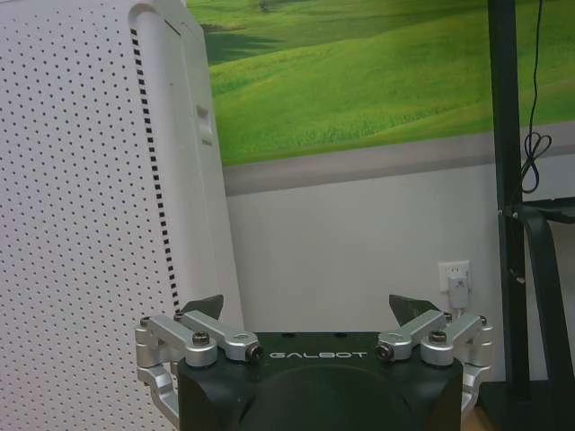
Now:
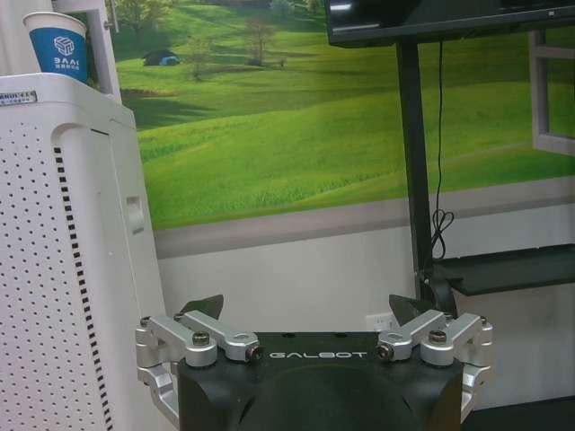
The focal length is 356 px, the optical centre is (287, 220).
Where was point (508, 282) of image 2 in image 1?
out of view
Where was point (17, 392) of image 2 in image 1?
[96, 277]
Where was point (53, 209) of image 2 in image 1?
[129, 91]
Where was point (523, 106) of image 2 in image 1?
out of view
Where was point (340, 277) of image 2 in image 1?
[412, 220]
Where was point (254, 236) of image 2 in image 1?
[320, 174]
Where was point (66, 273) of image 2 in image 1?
[140, 157]
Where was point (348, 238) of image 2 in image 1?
[421, 177]
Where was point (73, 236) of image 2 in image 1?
[147, 122]
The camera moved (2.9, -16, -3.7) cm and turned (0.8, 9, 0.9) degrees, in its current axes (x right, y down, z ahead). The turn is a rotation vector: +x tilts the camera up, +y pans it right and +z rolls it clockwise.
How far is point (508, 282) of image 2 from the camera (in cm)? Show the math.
In image 1: out of view, so can't triangulate
Depth ≈ 78.1 cm
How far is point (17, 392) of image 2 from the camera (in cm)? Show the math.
In image 1: (96, 277)
Lens distortion: small
Without the rotation = (96, 277) rotated by (-0.8, -9, -0.9) degrees = (17, 292)
Shift in y = 292 − 392 = -100 px
Pixels from centre = 292 − 220 = 72 px
Depth = (focal length × move down − pixels from centre × move ahead) / shift = (356 × (-16) − 72 × (-3.7)) / (-100) = (-5696 − (-266.4)) / (-100) = -5429.6 / (-100) = 54.3 cm
